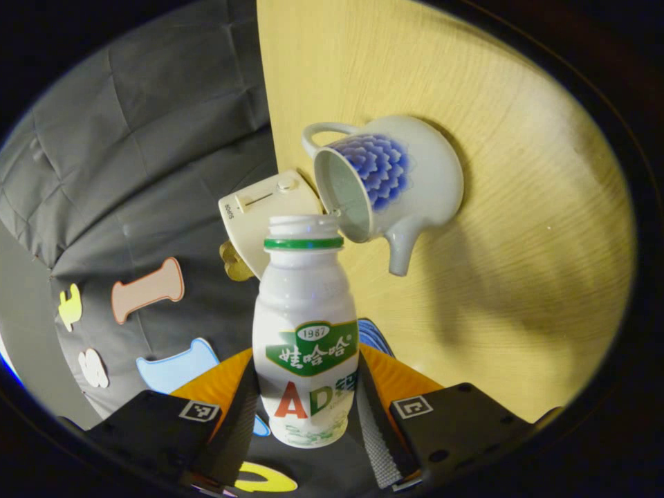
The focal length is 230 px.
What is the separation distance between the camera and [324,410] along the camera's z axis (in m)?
0.089

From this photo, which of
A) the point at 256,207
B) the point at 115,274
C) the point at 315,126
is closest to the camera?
the point at 315,126

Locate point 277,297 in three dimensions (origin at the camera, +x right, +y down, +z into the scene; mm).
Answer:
(-23, 24, 89)

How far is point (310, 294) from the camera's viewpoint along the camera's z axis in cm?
8.8

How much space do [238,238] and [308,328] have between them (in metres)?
0.206

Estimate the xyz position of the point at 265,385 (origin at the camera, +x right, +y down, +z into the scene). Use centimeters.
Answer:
(-3.1, 8.1, 9.1)

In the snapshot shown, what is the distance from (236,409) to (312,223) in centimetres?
9.7

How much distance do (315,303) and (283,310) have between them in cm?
1.4

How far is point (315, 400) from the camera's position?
3.37 inches

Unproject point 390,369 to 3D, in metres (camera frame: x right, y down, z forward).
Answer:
(0.034, 0.072, 0.101)

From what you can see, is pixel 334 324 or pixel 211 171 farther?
pixel 211 171

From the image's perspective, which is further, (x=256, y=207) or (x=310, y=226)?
(x=256, y=207)

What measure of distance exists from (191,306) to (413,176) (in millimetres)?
582

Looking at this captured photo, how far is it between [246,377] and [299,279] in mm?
67

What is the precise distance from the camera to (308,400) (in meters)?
0.084

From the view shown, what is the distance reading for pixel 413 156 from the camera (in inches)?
3.50

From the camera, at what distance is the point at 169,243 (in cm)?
46.6

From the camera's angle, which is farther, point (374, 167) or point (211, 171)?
point (211, 171)

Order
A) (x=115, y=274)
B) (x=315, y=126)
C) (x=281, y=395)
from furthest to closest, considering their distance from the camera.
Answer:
(x=115, y=274) > (x=315, y=126) > (x=281, y=395)

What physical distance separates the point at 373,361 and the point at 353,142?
0.131 meters

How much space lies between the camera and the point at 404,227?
102 millimetres

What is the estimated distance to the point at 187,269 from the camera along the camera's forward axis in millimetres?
474

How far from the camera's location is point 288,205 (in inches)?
10.83
